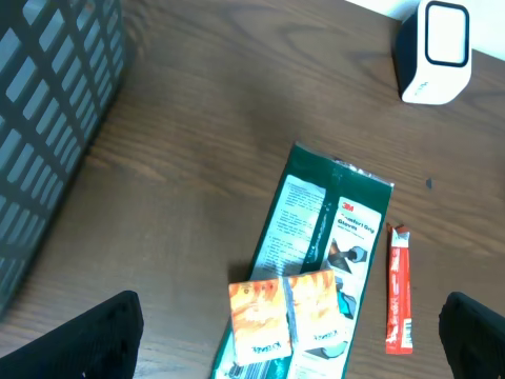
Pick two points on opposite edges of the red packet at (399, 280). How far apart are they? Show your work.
Real span ≈ 14.9 cm
Edge pixels: (399, 226), (399, 354)
Apparent span = 354 − 226 = 128 px
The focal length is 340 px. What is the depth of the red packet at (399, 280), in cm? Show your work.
Distance from the camera = focal length × real span ÷ apparent span = 340 × 14.9 ÷ 128 = 39.6 cm
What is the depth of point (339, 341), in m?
0.368
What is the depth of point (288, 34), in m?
0.487
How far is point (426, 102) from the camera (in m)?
0.507
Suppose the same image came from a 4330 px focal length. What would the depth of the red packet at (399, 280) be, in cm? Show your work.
Distance from the camera = focal length × real span ÷ apparent span = 4330 × 14.9 ÷ 128 = 504.0 cm
